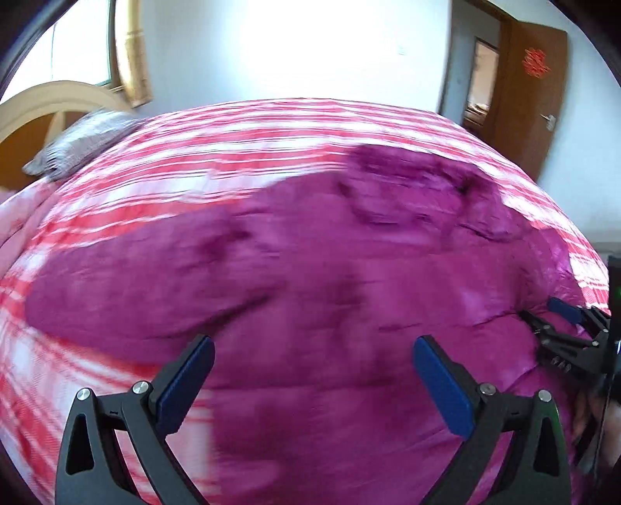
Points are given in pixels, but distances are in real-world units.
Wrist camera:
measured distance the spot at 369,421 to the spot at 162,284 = 18.3 centimetres
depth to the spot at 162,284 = 16.8 centimetres
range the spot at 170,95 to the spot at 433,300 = 212.9 centimetres
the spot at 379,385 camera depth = 13.0 centimetres
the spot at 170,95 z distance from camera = 124.5 centimetres
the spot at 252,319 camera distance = 15.8 centimetres
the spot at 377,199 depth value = 24.2 centimetres
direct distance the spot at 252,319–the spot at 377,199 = 17.4 centimetres
